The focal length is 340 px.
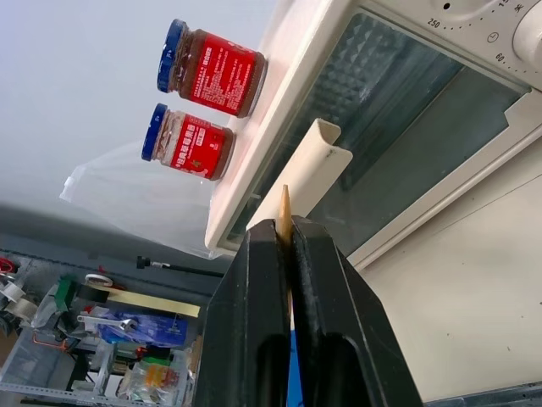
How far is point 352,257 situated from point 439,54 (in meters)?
0.215

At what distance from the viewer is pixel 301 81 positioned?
7.74 inches

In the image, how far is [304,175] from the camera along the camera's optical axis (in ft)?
0.612

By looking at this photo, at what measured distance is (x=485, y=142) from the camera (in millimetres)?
224

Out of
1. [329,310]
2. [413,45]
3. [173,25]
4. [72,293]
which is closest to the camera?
[329,310]

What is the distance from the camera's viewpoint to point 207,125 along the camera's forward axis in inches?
13.49

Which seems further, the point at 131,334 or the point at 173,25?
the point at 131,334

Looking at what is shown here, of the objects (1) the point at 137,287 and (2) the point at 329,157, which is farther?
(1) the point at 137,287

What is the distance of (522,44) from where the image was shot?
0.165m

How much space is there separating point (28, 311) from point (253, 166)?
4.365ft

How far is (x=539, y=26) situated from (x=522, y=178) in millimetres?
119

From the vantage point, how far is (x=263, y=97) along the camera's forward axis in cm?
27.7

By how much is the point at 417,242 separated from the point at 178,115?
0.270 meters

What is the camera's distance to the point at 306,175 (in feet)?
0.609

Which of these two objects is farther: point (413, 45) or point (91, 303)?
point (91, 303)

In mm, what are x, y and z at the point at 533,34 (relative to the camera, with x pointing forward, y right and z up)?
(158, 129, 81)

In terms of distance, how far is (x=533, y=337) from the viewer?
0.656ft

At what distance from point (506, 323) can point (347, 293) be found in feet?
0.721

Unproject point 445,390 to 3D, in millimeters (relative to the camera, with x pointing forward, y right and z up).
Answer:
(249, 136, -141)

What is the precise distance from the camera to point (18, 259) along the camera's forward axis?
1.055 meters

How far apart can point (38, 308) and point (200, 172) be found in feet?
3.880

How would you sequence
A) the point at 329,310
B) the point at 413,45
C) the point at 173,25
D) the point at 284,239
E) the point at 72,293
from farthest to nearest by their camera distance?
the point at 72,293, the point at 173,25, the point at 413,45, the point at 284,239, the point at 329,310

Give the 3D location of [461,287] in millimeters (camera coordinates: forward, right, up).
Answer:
(263, 155, -67)
